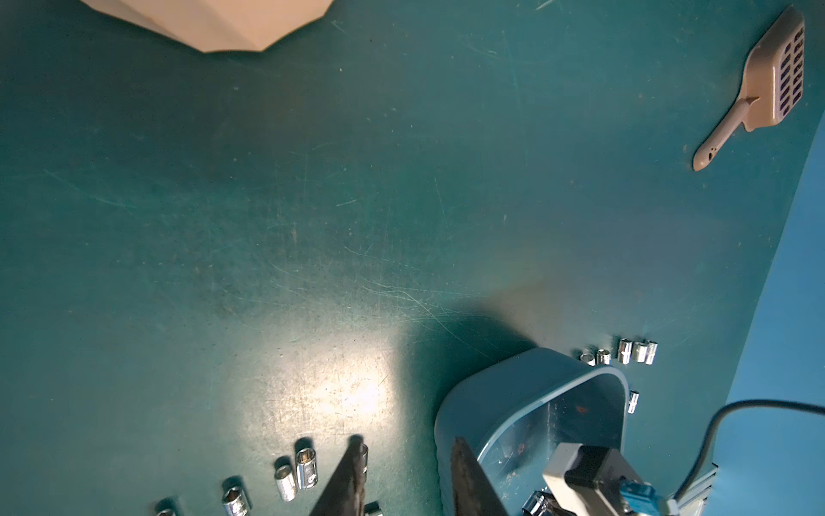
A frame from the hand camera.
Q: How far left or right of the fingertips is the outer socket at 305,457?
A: 72 mm left.
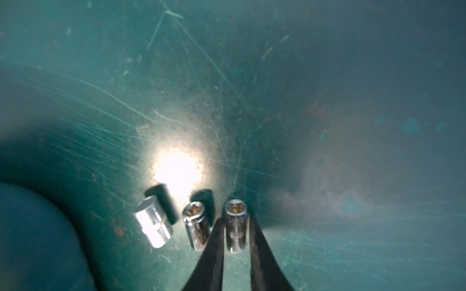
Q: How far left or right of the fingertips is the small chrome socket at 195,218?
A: 19 mm left.
